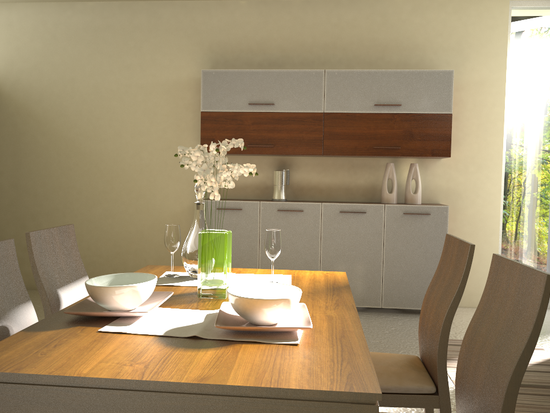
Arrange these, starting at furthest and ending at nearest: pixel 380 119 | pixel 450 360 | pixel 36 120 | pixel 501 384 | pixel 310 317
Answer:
pixel 36 120 → pixel 380 119 → pixel 450 360 → pixel 310 317 → pixel 501 384

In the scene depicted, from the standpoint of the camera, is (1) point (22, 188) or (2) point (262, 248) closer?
(2) point (262, 248)

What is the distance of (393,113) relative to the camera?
4620 mm

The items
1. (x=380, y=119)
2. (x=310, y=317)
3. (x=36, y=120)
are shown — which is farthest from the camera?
(x=36, y=120)

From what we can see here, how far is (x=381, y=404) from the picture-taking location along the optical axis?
192 cm

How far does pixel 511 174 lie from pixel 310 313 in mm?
4016

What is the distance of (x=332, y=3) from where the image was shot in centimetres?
494

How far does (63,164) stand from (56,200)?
384 millimetres

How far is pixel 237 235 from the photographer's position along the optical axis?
189 inches

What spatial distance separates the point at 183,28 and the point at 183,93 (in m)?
0.65

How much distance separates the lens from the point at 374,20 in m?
4.92

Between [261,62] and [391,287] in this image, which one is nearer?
[391,287]

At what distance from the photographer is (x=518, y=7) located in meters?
4.91

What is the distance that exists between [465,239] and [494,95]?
55.6 inches

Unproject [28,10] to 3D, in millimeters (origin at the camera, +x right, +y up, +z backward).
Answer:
(-2542, 2021, -5198)

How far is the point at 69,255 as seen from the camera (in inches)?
88.1

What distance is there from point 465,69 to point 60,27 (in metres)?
4.09

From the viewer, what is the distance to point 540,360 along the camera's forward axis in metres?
3.56

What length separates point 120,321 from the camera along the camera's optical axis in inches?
62.0

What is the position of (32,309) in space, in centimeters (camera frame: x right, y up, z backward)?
(-85, -36, -178)

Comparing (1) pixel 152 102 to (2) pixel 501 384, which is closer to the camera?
(2) pixel 501 384

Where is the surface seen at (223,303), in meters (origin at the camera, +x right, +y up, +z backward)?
(-0.17, -0.32, -1.69)

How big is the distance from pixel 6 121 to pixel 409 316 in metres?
4.52
